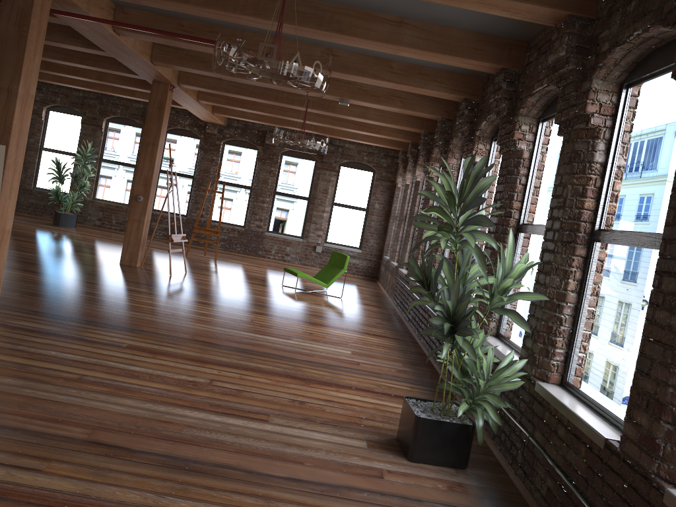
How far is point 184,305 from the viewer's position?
24.5 feet

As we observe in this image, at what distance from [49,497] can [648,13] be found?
3912mm

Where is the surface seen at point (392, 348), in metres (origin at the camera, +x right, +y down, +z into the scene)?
(0.67, 1.51, 7.21)

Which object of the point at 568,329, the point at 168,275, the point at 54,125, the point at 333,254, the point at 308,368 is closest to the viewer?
the point at 568,329

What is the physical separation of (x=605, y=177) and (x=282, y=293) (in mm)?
6846

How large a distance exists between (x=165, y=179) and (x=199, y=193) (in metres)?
0.97

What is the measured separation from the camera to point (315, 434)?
159 inches

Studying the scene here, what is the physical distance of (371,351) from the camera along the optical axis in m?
6.86

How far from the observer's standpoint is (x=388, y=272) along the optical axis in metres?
12.7

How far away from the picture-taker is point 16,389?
3841mm

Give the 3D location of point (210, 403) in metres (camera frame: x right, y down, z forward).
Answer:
(-0.93, 1.28, 4.25)

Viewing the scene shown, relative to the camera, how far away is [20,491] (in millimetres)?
2701

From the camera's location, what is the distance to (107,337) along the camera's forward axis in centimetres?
543

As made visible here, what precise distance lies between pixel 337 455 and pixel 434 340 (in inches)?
137

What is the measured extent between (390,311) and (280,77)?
6.59m

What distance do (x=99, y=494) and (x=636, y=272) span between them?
300 centimetres

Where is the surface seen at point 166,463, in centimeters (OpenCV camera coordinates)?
(-95, 131, 322)

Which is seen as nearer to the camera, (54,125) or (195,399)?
(195,399)

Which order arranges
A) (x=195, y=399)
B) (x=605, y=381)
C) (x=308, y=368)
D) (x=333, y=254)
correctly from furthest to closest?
(x=333, y=254) → (x=308, y=368) → (x=195, y=399) → (x=605, y=381)

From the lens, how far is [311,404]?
4.64 metres

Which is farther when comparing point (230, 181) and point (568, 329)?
point (230, 181)

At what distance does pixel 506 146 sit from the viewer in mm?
5579

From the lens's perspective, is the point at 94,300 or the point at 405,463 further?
the point at 94,300
